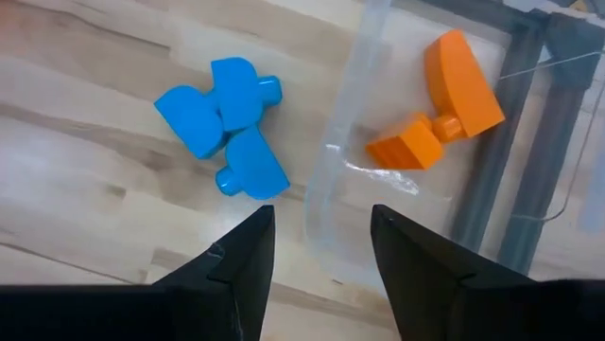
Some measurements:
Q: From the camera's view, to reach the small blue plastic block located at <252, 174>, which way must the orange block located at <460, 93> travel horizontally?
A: Left.
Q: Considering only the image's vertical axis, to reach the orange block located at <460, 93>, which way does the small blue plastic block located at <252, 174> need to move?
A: Up.
